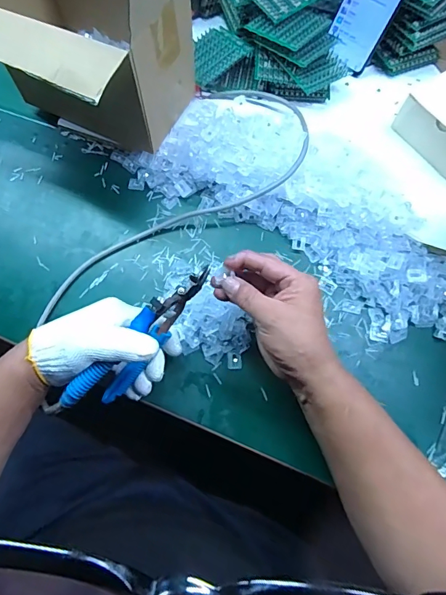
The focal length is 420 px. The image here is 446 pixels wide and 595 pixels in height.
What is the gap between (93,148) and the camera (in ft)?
1.85

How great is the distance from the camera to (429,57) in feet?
1.98

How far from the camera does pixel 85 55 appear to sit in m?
0.39

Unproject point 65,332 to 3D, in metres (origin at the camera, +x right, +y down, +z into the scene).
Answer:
(-0.154, 0.033, 0.403)

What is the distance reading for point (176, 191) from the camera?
541mm

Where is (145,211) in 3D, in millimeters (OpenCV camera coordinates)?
(-104, -115, 540)

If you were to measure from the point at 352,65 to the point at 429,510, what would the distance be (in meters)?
0.55

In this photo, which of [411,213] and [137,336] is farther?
[411,213]

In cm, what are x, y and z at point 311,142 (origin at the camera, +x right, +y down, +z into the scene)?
(11.1, -19.7, 52.1)

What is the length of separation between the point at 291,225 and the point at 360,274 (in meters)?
0.10

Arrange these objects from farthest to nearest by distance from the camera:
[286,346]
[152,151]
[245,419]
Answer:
[152,151] → [245,419] → [286,346]

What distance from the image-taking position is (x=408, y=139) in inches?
22.15

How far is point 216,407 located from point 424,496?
0.20m

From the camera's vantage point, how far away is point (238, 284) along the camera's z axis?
0.43 m

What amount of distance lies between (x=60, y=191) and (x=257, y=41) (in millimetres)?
355

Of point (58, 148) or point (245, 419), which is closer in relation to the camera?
point (245, 419)

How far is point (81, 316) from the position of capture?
41.6 centimetres

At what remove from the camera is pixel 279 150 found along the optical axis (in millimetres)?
517

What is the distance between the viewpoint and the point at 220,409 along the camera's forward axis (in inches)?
18.95

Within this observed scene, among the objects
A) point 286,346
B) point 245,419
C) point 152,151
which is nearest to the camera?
point 286,346

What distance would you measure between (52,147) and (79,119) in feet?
0.19

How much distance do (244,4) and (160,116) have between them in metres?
0.21

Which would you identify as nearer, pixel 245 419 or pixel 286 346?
pixel 286 346
